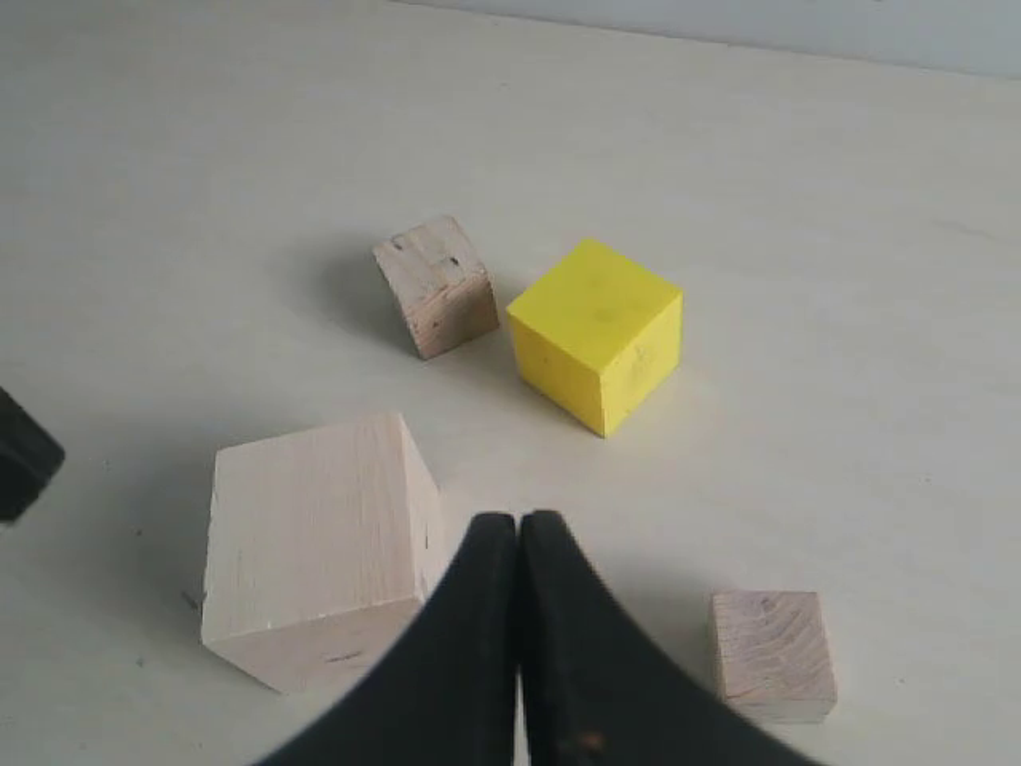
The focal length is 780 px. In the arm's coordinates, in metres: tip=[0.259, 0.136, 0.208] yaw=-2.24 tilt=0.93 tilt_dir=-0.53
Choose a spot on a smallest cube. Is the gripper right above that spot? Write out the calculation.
Smallest cube: pixel (774, 669)
Going straight down, the gripper lands at: (601, 743)
Gap right in the picture ~ 0.065 m
Gap up in the picture ~ 0.019 m
Picture right, in the arm's axes = (cos(yaw), sin(yaw)) = (cos(-2.24), sin(-2.24)) = (-0.620, -0.784)
Picture up, in the arm's axes = (-sin(yaw), cos(yaw)) = (0.784, -0.620)
Move = gap right * picture right + gap up * picture up = 0.065 * (-0.620, -0.784) + 0.019 * (0.784, -0.620) = (-0.025, -0.063) m
Target = tip + move = (0.259, 0.136) + (-0.025, -0.063) = (0.234, 0.073) m
Length of the move = sqrt((-0.025)**2 + (-0.063)**2) = 0.068 m
Lined up (within 0.02 m)? 0.068 >= 0.02, so no
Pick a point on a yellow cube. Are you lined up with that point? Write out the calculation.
Yellow cube: pixel (597, 326)
Going straight down, the gripper lands at: (601, 743)
Gap right in the picture ~ 0.012 m
Gap up in the picture ~ 0.166 m
Picture right, in the arm's axes = (cos(yaw), sin(yaw)) = (cos(-2.24), sin(-2.24)) = (-0.620, -0.784)
Picture up, in the arm's axes = (-sin(yaw), cos(yaw)) = (0.784, -0.620)
Move = gap right * picture right + gap up * picture up = 0.012 * (-0.620, -0.784) + 0.166 * (0.784, -0.620) = (0.123, -0.112) m
Target = tip + move = (0.259, 0.136) + (0.123, -0.112) = (0.382, 0.024) m
Length of the move = sqrt(0.123**2 + (-0.112)**2) = 0.166 m
Lined up (within 0.02 m)? 0.166 >= 0.02, so no
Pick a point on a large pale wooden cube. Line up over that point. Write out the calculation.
Large pale wooden cube: pixel (327, 559)
Going straight down, the gripper lands at: (601, 743)
Gap right in the picture ~ -0.093 m
Gap up in the picture ~ 0.055 m
Picture right, in the arm's axes = (cos(yaw), sin(yaw)) = (cos(-2.24), sin(-2.24)) = (-0.620, -0.784)
Picture up, in the arm's axes = (-sin(yaw), cos(yaw)) = (0.784, -0.620)
Move = gap right * picture right + gap up * picture up = -0.093 * (-0.620, -0.784) + 0.055 * (0.784, -0.620) = (0.101, 0.039) m
Target = tip + move = (0.259, 0.136) + (0.101, 0.039) = (0.360, 0.175) m
Length of the move = sqrt(0.101**2 + 0.039**2) = 0.108 m
Lined up before moving (within 0.02 m)? 0.108 >= 0.02, so no
